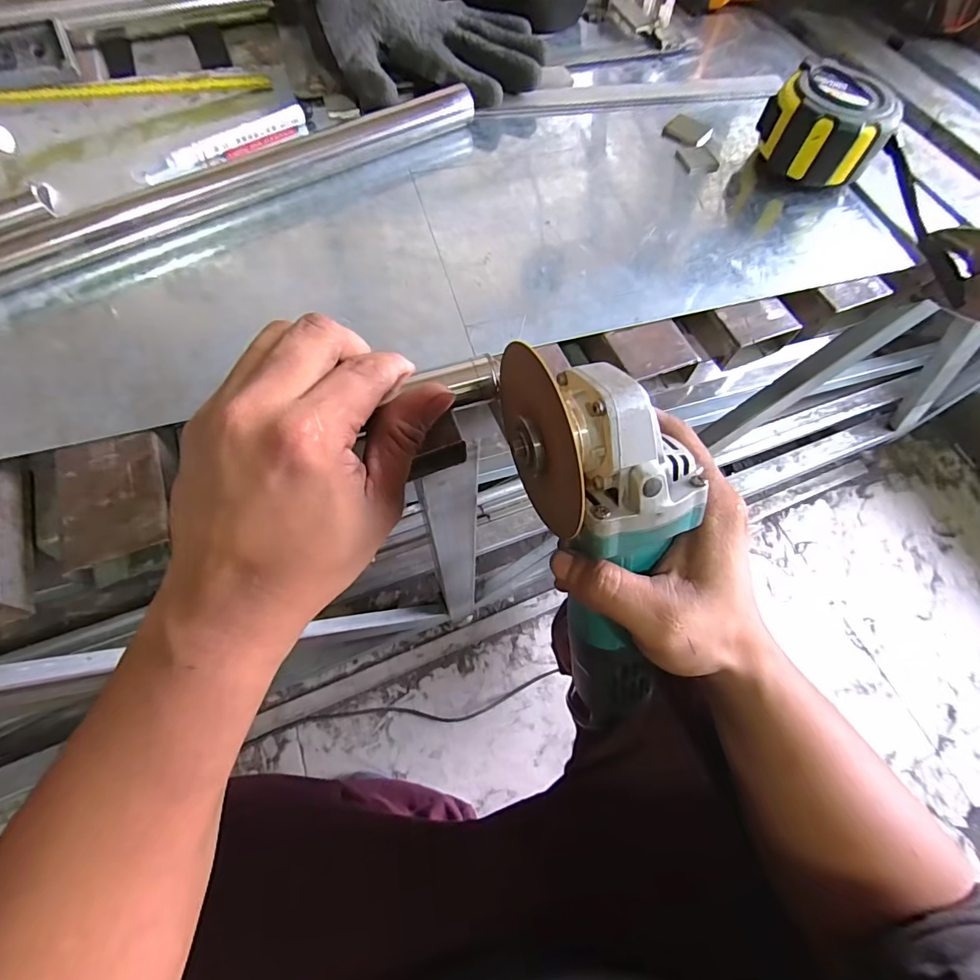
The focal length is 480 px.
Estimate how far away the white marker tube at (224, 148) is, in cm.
34.4
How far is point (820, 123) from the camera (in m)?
0.320
